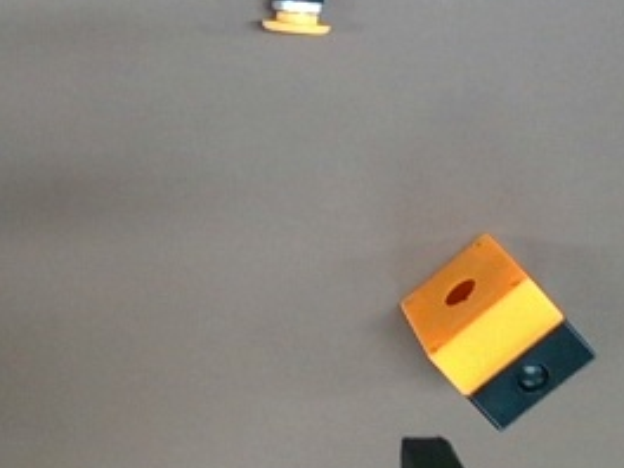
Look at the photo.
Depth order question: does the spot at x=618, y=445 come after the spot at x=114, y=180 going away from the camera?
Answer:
yes
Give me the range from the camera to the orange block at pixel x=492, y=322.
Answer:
529 mm
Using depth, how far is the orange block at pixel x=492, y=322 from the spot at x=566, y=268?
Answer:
103 mm
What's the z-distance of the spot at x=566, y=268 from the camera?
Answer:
608 mm
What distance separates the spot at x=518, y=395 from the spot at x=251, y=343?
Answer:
164 mm
